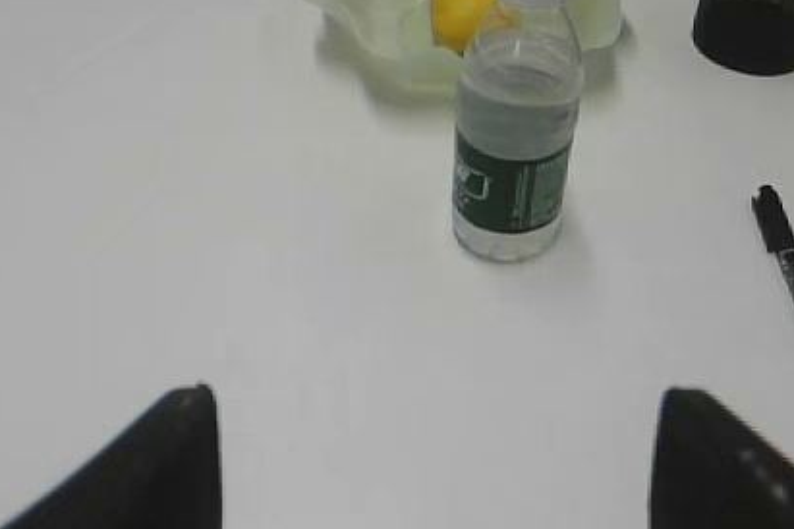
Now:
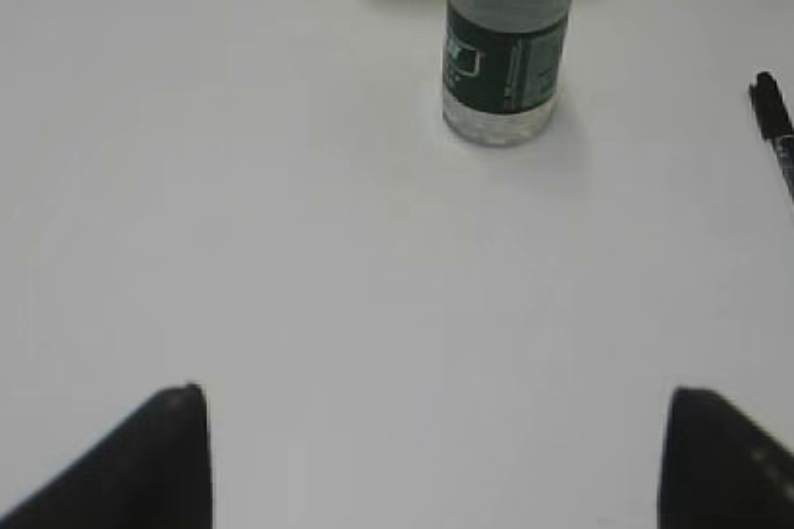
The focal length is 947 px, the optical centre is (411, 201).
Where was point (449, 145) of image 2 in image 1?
[458, 262]
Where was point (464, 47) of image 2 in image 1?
[472, 172]
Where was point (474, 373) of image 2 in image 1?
[487, 499]
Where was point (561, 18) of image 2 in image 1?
[565, 145]
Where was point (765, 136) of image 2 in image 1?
[769, 249]
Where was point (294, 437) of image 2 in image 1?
out of view
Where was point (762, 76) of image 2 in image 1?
[764, 189]
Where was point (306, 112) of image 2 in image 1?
[320, 231]
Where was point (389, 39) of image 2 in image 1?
[400, 155]
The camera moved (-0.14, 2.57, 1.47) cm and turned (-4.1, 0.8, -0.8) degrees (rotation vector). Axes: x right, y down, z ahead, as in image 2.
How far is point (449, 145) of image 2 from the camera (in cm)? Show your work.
Match in image 1: (458, 262)
Lens distortion: small
Without the rotation = (458, 262) rotated by (4.1, -0.8, 0.8) degrees = (444, 195)
Disparity in y = 195 - 145 = 50 px
Pixels from centre = 195 - 201 = -6 px
Depth = (focal length * move down - pixels from centre * move ahead) / disparity = (947 * 2.57 - (-6) * 1.47) / 50 = (2433.79 - (-8.82)) / 50 = 2442.61 / 50 = 48.9 cm
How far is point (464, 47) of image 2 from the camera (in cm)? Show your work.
Match in image 1: (472, 172)
Lens distortion: small
Without the rotation = (472, 172) rotated by (4.1, -0.8, 0.8) degrees = (460, 105)
Disparity in y = 105 - 47 = 58 px
Pixels from centre = 105 - 201 = -96 px
Depth = (focal length * move down - pixels from centre * move ahead) / disparity = (947 * 2.57 - (-96) * 1.47) / 58 = (2433.79 - (-141.12)) / 58 = 2574.91 / 58 = 44.4 cm
